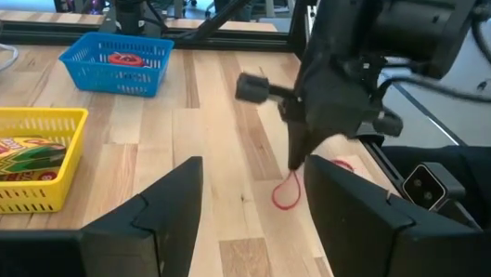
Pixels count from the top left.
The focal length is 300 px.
<question>In terms of width, is the blue bin at column 96, row 75 larger than 30 cm?</question>
<answer>no</answer>
<question>The blue bin at column 96, row 75 stays put; to reach it, must the yellow bin at column 37, row 196 move farther from the camera or closer to it?</question>
<answer>farther</answer>
<question>The blue bin at column 96, row 75 is the goal: which vertical direction on screen gets the yellow bin at column 37, row 196 there?</question>
<answer>up</answer>
